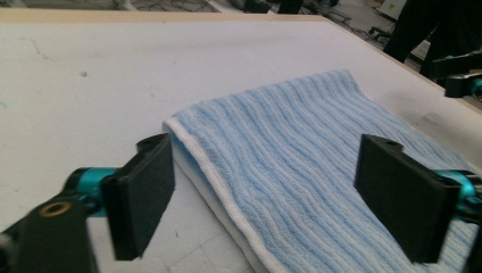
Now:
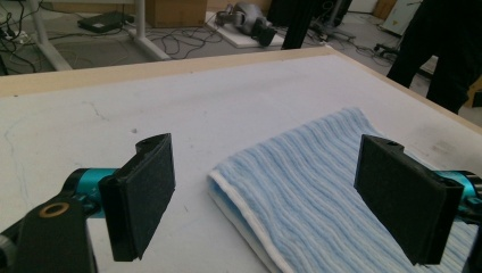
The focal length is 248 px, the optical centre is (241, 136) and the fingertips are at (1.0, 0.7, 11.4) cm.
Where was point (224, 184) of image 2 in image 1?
[182, 132]
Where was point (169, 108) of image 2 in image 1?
[132, 55]
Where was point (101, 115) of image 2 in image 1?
[43, 54]
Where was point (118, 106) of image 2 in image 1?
[68, 47]
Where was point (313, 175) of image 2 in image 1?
[291, 133]
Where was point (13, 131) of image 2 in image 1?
out of view
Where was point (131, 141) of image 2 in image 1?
[78, 85]
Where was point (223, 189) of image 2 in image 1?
[179, 138]
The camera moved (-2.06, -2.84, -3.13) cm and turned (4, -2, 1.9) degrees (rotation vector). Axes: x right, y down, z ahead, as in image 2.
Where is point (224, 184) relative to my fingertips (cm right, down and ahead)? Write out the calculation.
In image 1: (182, 132)
Lens distortion: small
With the camera's turn undone = (182, 132) rotated by (-4, 2, -1.9) degrees = (191, 151)
Parallax in x = 191 - 224 = -33 px
Pixels from centre = 191 - 241 = -50 px
Depth = (focal length * move right - pixels from centre * move ahead) / parallax = (248 * (-2.06) - (-50) * (-3.13)) / (-33) = (-510.88 - 156.5) / (-33) = -667.38 / (-33) = 20.2 cm
Right of the camera = (x - centre x) * depth / focal length = (224 - 241) * 20.2 / 248 = -1.4 cm
Down from the camera = (y - centre y) * depth / focal length = (184 - 136) * 20.2 / 248 = 3.9 cm
From the fingertips = (right, down, depth) - fingertips = (-1.4, 3.9, 20.2) - (1.0, 0.7, 11.4) = (-2.4, 3.2, 8.8) cm
Is that point where the fingertips would close? no
